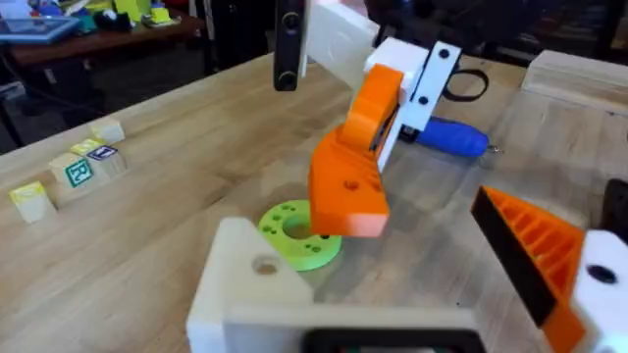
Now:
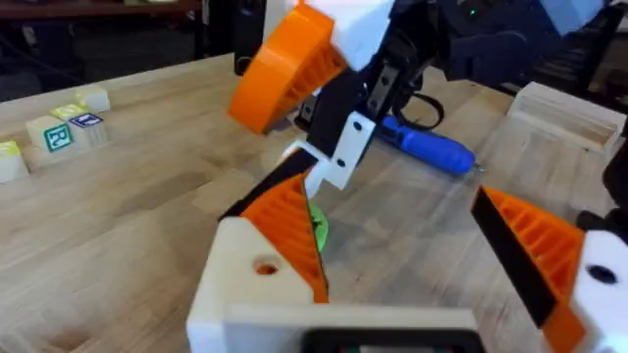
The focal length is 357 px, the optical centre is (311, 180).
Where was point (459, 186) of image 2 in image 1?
[475, 170]
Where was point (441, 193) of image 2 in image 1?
[457, 179]
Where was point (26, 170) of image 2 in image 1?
[53, 207]
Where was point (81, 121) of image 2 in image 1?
[98, 154]
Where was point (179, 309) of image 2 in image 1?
hidden
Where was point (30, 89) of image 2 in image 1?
[58, 126]
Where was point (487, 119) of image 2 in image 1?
[500, 95]
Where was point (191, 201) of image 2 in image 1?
[208, 218]
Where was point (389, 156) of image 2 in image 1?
[402, 149]
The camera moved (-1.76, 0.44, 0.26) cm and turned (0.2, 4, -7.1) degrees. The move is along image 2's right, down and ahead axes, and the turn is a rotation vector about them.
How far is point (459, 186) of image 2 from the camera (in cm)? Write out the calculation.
Match in image 1: (475, 170)
Lens distortion: small
Corrected for the turn = (475, 170) rotated by (-0.2, -4, 7.1) degrees = (446, 190)
Parallax in x = 446 - 459 = -13 px
Pixels from centre = 446 - 311 = 135 px
Depth = (focal length * move right - pixels from centre * move ahead) / parallax = (357 * (-1.76) - 135 * 0.26) / (-13) = (-628.32 - 35.1) / (-13) = -663.42 / (-13) = 51.0 cm
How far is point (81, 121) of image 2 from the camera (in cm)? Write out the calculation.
Match in image 1: (98, 154)
Lens distortion: small
Corrected for the turn = (98, 154) rotated by (-0.2, -4, 7.1) degrees = (68, 125)
Parallax in x = 68 - 81 = -13 px
Pixels from centre = 68 - 311 = -243 px
Depth = (focal length * move right - pixels from centre * move ahead) / parallax = (357 * (-1.76) - (-243) * 0.26) / (-13) = (-628.32 - (-63.18)) / (-13) = -565.14 / (-13) = 43.5 cm
